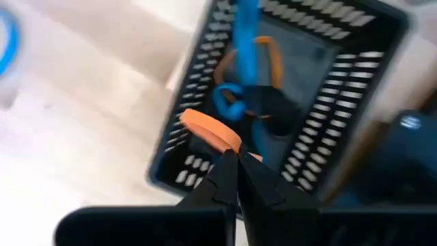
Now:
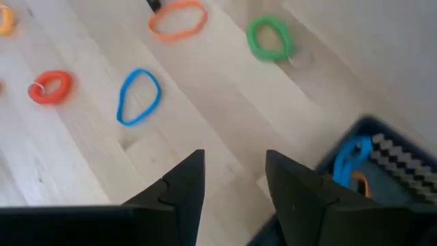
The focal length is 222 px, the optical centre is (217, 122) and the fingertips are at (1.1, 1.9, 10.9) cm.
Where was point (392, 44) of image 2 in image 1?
out of view
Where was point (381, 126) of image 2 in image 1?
out of view
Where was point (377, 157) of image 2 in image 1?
[273, 7]
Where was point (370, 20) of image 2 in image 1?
out of view
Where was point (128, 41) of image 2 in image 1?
out of view
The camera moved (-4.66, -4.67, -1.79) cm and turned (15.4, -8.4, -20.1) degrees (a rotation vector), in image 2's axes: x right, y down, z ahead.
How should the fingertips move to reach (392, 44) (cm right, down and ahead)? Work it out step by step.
Match in image 1: out of view, so can't triangulate
Depth by eye ≈ 20.7 cm
Right of the camera ≈ 16.5 cm
Down from the camera ≈ -7.3 cm
Offset = (right, down, depth) - fingertips = (16.5, -7.3, 20.7) - (1.1, 1.9, 10.9) = (15.4, -9.2, 9.8) cm
Between the fingers? no
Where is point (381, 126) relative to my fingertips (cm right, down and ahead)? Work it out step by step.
Match in image 1: out of view, so can't triangulate
Depth by eye ≈ 15.1 cm
Right of the camera = (x - centre x) · depth / focal length = (381 - 217) · 15.1 / 222 = 11.2 cm
Down from the camera = (y - centre y) · depth / focal length = (126 - 122) · 15.1 / 222 = 0.3 cm
Offset = (right, down, depth) - fingertips = (11.2, 0.3, 15.1) - (1.1, 1.9, 10.9) = (10.1, -1.6, 4.2) cm
Between the fingers? no
